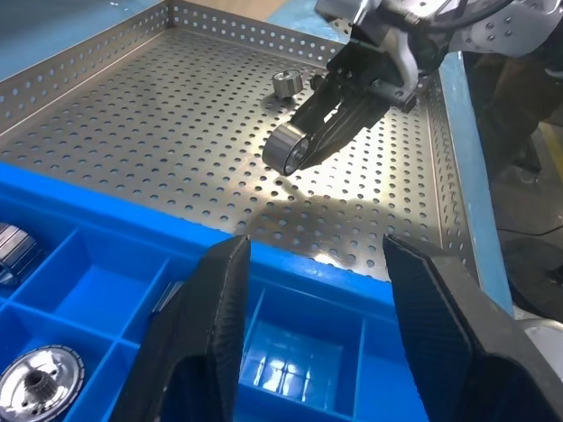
Prompt: Could you estimate how far the spot at pixel <64, 188> is from the camera? [inches]
Response: About 7.9 inches

Prompt: Could you estimate how far the spot at pixel <334, 96> is from the camera? [inches]
Response: About 10.8 inches

Prompt: From where the camera stands, is the spot at pixel <451, 243> or the spot at pixel <346, 343> closer?
Response: The spot at pixel <346, 343>

Prompt: How much more distant from the viewpoint is the spot at pixel <233, 105> than the spot at pixel <86, 160>? [inches]
Response: About 3.9 inches

